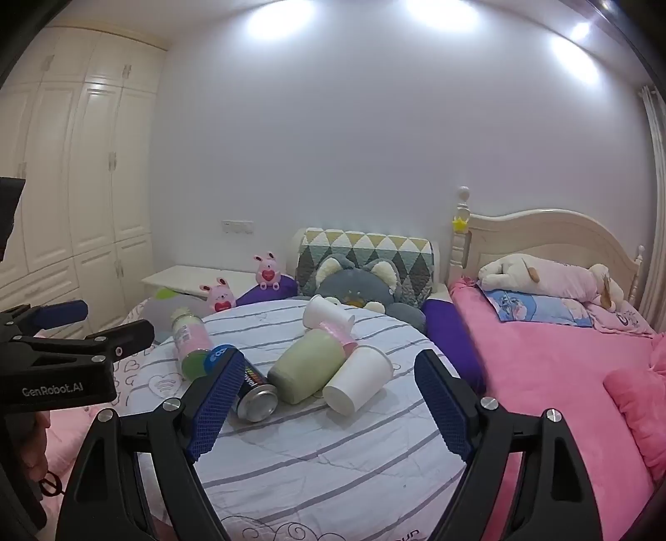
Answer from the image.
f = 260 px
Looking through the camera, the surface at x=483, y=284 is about one hundred five centimetres away.
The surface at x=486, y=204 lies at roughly one hundred eleven centimetres from the camera.
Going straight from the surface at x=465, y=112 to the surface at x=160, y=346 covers one hundred fifty-five centimetres.
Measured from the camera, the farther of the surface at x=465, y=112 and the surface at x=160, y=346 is the surface at x=465, y=112.
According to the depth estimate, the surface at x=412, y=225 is one hundred twenty-six centimetres from the camera.
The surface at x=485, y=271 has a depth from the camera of one hundred nine centimetres.
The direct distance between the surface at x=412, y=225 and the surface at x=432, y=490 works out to one hundred twenty-three centimetres.
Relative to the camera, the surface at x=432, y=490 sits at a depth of nineteen centimetres.
